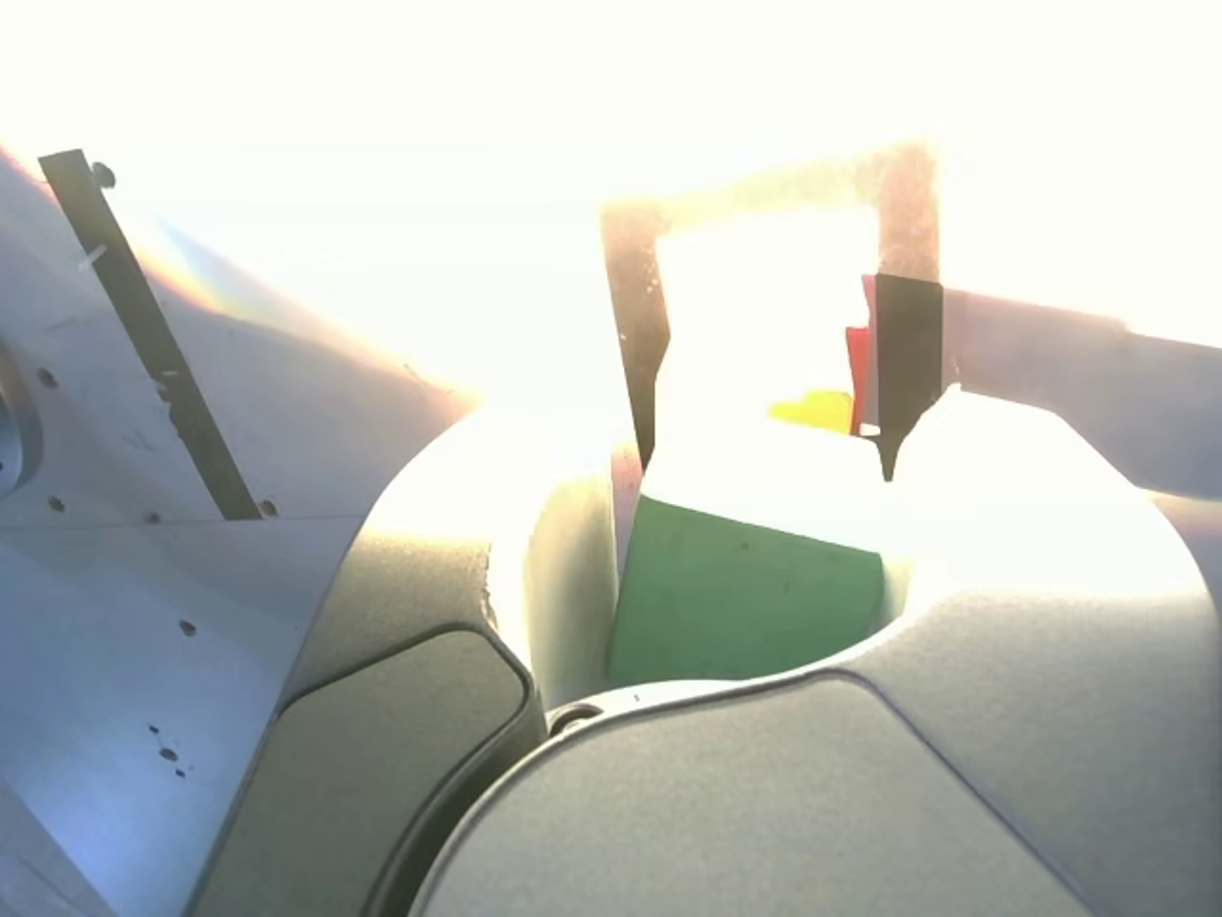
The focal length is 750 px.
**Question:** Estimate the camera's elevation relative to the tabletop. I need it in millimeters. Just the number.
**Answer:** 223

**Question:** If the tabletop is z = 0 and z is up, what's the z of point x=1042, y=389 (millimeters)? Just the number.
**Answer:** 0

